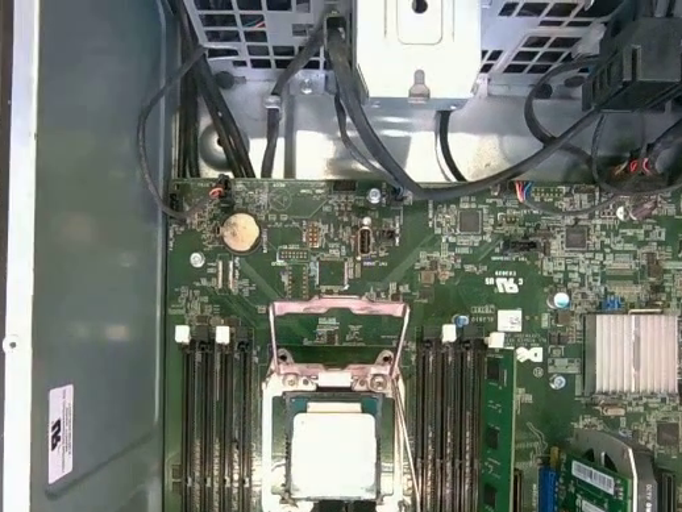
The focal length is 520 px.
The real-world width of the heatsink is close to 47 mm.
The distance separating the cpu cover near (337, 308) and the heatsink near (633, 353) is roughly 157 mm.
